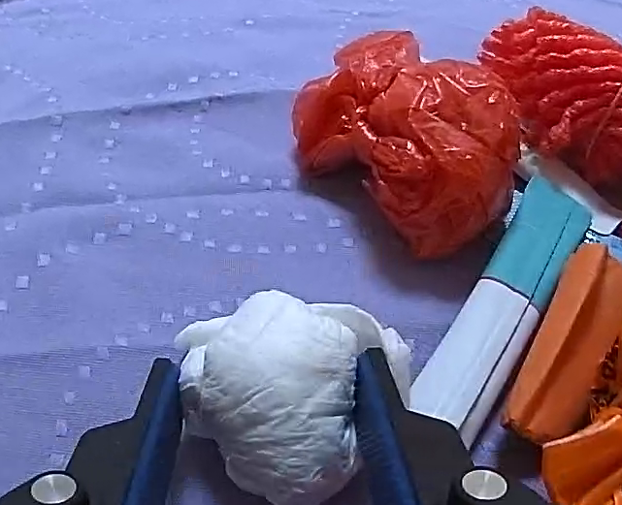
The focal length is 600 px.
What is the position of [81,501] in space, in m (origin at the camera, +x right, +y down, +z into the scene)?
(-0.031, 0.035, 0.073)

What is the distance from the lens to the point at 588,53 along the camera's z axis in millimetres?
170

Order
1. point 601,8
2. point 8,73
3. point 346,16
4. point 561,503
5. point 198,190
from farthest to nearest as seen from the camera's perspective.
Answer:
point 601,8 → point 346,16 → point 8,73 → point 198,190 → point 561,503

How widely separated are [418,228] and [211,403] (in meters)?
0.076

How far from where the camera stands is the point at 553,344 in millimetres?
128

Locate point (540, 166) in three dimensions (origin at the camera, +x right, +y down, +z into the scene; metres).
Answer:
(0.076, -0.028, 0.186)

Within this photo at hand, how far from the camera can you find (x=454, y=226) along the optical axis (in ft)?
0.515

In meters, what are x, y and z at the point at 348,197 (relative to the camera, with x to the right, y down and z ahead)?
(0.012, -0.017, 0.184)

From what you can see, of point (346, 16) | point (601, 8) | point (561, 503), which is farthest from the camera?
point (601, 8)

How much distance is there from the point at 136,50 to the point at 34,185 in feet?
0.276

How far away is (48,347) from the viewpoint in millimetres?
139

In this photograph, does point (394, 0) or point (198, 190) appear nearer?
point (198, 190)

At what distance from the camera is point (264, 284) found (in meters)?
0.159

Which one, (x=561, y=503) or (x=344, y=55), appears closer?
(x=561, y=503)

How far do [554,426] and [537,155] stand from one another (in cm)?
9.8

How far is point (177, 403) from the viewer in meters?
0.111

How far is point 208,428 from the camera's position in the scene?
0.115 m

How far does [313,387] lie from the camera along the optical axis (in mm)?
112

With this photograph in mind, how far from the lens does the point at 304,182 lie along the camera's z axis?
18.6 centimetres

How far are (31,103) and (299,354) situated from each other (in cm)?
15.4

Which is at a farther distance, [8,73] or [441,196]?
[8,73]

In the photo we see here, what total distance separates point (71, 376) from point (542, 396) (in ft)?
0.363

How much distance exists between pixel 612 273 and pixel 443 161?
5.3cm
